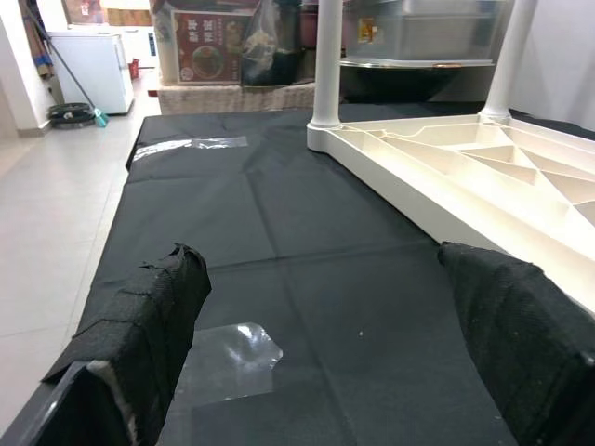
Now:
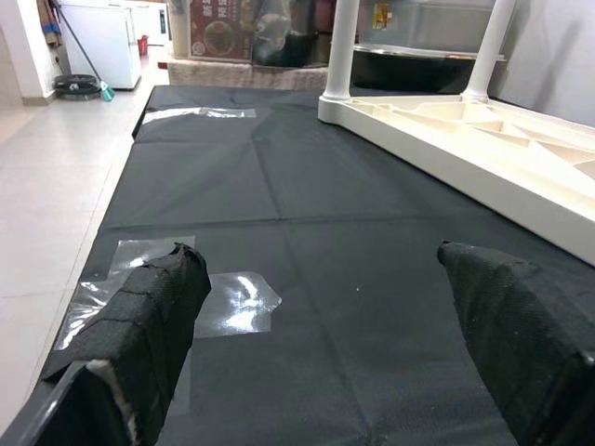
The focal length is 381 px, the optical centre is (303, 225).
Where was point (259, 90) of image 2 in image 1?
[250, 114]
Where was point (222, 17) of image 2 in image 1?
[208, 41]
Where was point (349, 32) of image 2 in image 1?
[333, 56]
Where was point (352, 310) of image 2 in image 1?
[356, 359]
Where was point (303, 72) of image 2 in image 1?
[293, 89]
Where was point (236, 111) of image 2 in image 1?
[227, 140]
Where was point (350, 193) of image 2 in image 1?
[346, 223]
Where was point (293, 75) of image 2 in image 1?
[283, 93]
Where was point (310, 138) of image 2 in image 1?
[304, 164]
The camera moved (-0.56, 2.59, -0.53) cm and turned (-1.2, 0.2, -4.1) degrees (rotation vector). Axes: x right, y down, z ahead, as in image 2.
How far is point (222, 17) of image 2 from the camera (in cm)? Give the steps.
In image 1: (208, 41)
Lens distortion: small
Corrected for the turn = (208, 41) rotated by (1.2, -0.2, 4.1) degrees = (219, 24)
Parallax in y = 24 - 17 = 7 px, too small to triangulate
Depth ≈ 109.9 cm
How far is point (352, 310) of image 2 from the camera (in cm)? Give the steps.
In image 1: (356, 359)
Lens distortion: small
Corrected for the turn = (356, 359) rotated by (1.2, -0.2, 4.1) degrees = (345, 353)
Parallax in y = 353 - 310 = 43 px
Pixels from centre = 353 - 225 = 128 px
Depth = (focal length * move down - pixels from centre * move ahead) / parallax = (381 * 2.59 - 128 * (-0.53)) / 43 = (986.79 - (-67.84)) / 43 = 1054.63 / 43 = 24.5 cm
